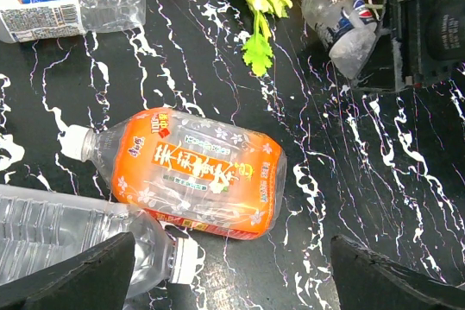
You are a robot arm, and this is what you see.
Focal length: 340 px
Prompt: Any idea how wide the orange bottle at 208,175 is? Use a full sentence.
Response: The real width of the orange bottle at 208,175 is roughly 3.9 inches.

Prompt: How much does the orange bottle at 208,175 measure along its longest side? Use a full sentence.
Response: Tip to tip, the orange bottle at 208,175 measures about 8.1 inches.

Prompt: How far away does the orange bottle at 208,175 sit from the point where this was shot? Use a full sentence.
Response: The camera sees the orange bottle at 208,175 at a depth of 11.5 inches.

